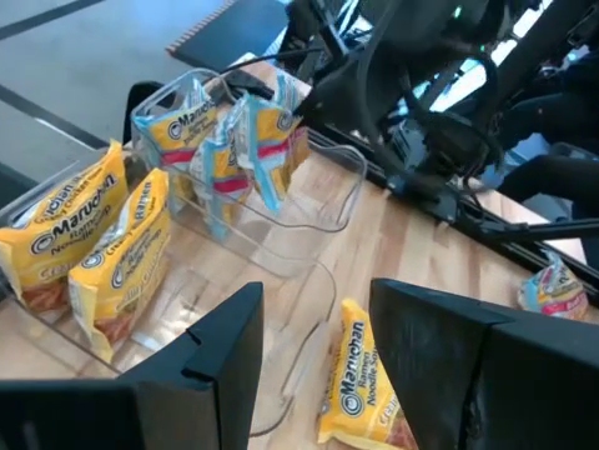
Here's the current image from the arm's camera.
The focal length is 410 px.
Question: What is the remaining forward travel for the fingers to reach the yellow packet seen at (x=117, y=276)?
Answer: 176 mm forward.

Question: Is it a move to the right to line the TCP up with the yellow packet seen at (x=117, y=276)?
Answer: No.

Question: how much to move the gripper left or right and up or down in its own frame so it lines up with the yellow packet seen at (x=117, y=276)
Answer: 132 mm left; 82 mm down.

